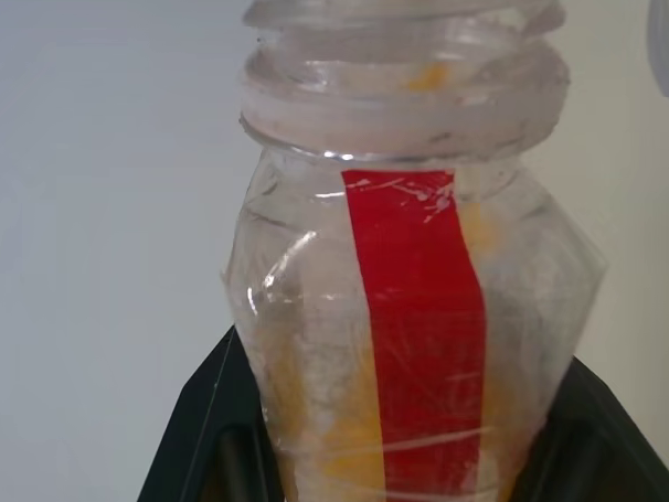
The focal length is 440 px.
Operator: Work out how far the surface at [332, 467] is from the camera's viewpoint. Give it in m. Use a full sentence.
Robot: The z-distance from the camera to the surface at [332, 467] is 0.065 m.
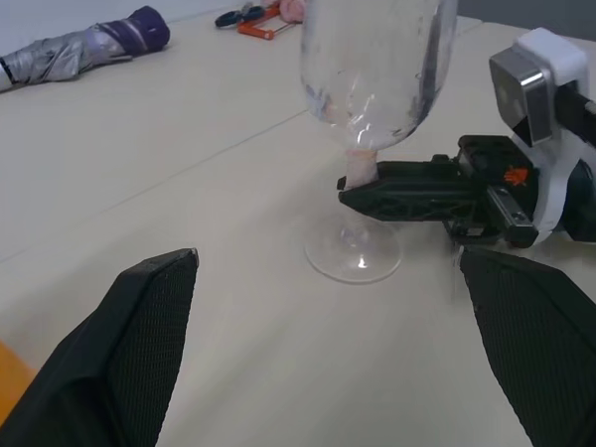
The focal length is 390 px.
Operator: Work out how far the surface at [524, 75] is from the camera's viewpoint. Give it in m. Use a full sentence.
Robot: The z-distance from the camera to the surface at [524, 75] is 0.175 m.
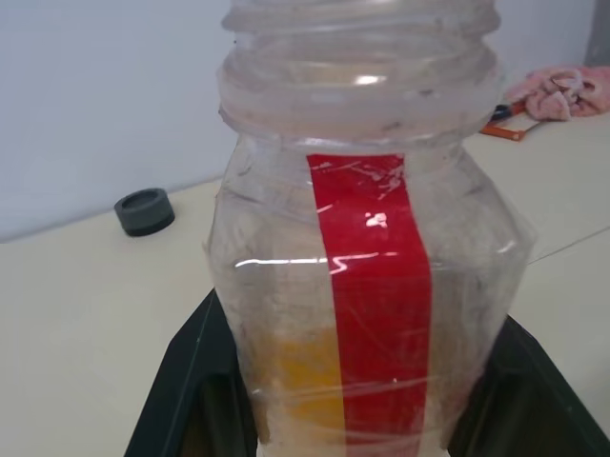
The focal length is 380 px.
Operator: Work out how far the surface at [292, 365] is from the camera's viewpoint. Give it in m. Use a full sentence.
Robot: The z-distance from the camera to the surface at [292, 365] is 0.062 m.
